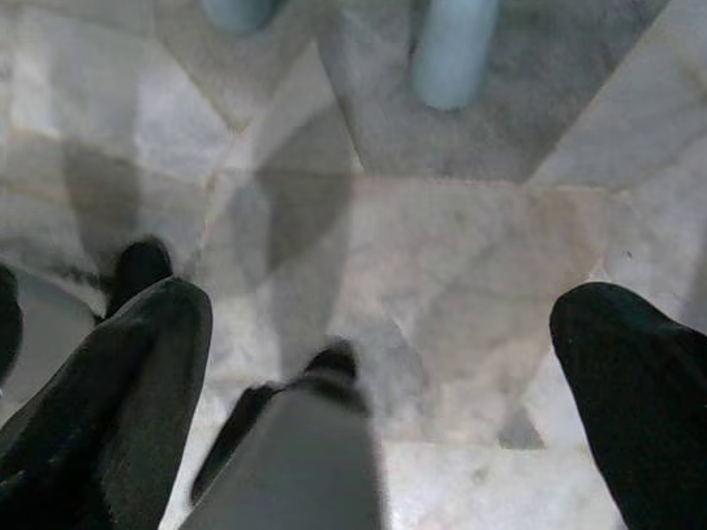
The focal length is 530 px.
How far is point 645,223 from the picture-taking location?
63.2 centimetres

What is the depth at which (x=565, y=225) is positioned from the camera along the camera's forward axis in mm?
628

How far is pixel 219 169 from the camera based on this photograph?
0.626m

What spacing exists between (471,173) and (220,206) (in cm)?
29.7

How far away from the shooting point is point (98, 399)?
0.062 meters

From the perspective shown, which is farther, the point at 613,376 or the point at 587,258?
the point at 587,258

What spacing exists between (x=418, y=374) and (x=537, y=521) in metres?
0.218

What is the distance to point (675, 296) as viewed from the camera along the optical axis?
631mm

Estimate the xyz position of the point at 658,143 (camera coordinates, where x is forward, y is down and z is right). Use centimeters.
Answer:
(63.4, -14.2, 35.7)

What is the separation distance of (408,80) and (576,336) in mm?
574

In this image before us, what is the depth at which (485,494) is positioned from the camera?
0.618 meters

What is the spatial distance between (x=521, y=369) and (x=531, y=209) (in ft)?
0.612

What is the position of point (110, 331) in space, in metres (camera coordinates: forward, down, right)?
(0.076, 0.010, -0.035)

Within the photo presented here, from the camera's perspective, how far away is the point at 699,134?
63.6 centimetres

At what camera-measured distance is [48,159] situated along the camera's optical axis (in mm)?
621

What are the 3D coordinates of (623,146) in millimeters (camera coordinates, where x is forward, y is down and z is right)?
(632, -139, 316)

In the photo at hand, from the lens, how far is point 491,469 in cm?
61.9

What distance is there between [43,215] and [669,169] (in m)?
0.739

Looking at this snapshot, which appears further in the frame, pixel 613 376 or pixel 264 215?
pixel 264 215

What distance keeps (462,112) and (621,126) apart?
187 mm

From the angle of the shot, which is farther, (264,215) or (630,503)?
(264,215)
